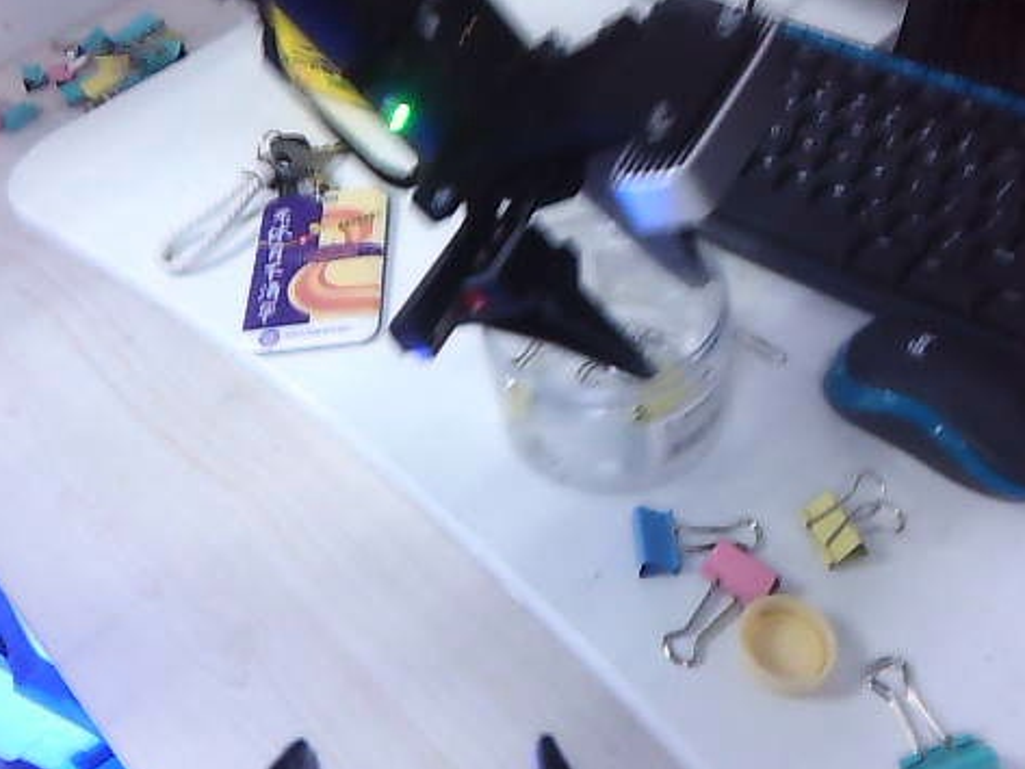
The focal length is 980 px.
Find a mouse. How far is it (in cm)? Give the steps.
Location: (952, 397)
Edges: (927, 462), (996, 342)
Apparent span = sqrt((996 - 927)^2 + (462 - 342)^2) = 138 px
True span ≈ 5.4 cm
Depth = focal length * true span / apparent span = 980 * 5.4 / 138 = 38.3 cm
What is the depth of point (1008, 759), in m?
0.32
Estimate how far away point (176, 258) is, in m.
0.53
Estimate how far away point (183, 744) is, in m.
0.42
